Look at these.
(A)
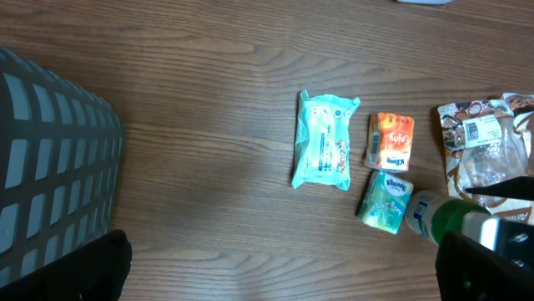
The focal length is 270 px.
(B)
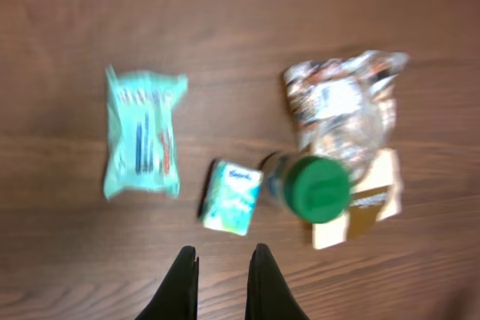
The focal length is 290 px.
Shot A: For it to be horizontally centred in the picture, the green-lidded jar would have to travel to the left.
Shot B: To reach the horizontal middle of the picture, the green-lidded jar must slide left.
